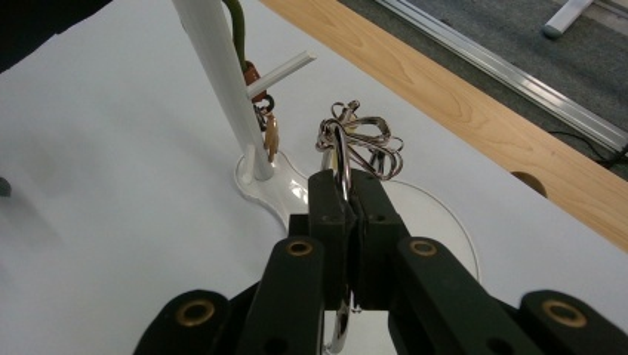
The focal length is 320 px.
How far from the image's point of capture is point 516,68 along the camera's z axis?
3.845 ft

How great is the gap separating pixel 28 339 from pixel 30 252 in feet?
0.260

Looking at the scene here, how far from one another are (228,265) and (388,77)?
0.290 metres

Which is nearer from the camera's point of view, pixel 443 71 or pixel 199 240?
pixel 199 240

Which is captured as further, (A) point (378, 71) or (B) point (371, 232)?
(A) point (378, 71)

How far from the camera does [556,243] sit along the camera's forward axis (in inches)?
11.87

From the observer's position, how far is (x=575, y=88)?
113.8cm

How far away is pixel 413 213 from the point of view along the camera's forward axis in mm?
304

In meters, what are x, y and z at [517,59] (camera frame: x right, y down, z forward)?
(0.763, -0.438, 1.193)

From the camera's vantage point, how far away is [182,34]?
411 mm

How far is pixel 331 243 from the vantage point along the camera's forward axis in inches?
3.13

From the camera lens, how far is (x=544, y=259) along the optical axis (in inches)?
11.67

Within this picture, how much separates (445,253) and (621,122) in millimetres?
1445

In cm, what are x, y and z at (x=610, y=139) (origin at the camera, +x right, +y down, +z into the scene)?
(98.1, -12.3, 105.4)

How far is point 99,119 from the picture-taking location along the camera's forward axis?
365 mm

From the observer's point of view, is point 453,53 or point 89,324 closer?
point 89,324

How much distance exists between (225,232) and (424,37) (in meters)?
1.237

